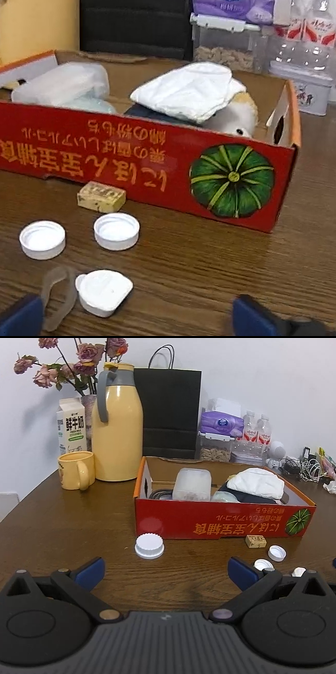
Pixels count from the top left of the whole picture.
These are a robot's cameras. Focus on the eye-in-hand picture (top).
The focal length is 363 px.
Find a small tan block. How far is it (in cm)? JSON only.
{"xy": [100, 196], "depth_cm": 26.9}
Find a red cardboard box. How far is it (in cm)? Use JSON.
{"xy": [119, 159], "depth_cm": 26.5}
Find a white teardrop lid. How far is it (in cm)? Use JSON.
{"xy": [103, 292], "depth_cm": 19.3}
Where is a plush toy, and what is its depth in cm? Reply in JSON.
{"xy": [236, 115], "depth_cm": 31.7}
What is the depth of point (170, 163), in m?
0.25
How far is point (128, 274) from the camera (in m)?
0.22
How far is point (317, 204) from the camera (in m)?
0.29
